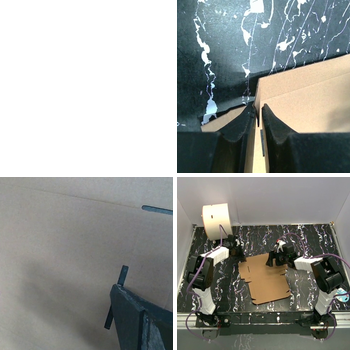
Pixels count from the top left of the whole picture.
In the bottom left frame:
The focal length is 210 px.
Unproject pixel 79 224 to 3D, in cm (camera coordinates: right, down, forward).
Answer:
(-0.6, -3.0, 16.3)

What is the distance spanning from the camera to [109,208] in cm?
15.5

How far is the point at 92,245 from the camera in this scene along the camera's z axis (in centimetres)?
16.0

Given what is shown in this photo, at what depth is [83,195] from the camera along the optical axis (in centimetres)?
16.1

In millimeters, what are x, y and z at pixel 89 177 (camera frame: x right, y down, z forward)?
(2, -65, 159)

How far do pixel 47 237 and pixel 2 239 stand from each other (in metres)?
0.048

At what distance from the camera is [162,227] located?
0.144m

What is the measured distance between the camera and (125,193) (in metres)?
0.151

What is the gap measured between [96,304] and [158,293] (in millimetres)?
45

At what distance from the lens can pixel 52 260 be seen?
172mm

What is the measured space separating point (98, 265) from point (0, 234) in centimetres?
9.9

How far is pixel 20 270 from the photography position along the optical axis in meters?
0.183

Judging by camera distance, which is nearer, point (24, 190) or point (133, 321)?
point (133, 321)

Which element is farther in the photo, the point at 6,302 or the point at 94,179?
the point at 6,302

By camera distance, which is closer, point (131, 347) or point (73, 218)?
point (131, 347)

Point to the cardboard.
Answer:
(52,244)

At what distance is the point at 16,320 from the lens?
0.187 m

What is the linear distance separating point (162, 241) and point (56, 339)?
11.2 centimetres
